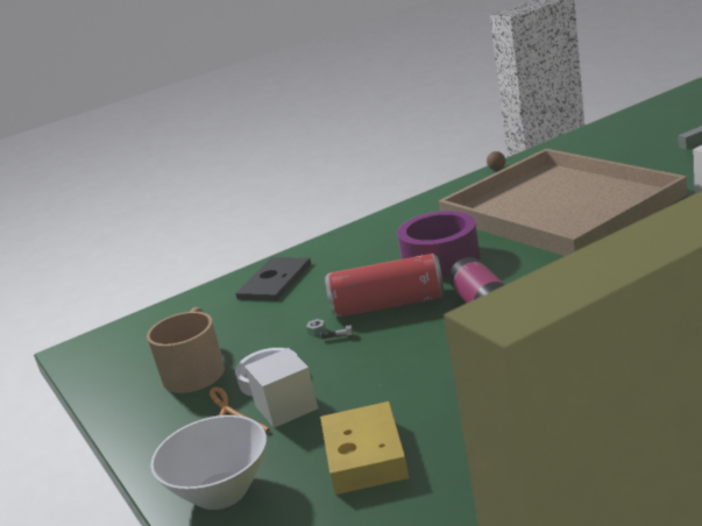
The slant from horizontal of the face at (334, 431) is 0 deg.
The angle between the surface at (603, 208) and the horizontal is 0 deg.
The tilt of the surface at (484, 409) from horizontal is 90 deg.
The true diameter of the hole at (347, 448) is 2 centimeters.
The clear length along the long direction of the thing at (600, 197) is 23 centimeters.
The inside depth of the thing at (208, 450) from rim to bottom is 4 centimeters.
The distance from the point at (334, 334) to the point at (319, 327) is 3 centimeters.
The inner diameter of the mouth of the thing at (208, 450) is 10 centimeters.
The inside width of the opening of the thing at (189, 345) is 7 centimeters.
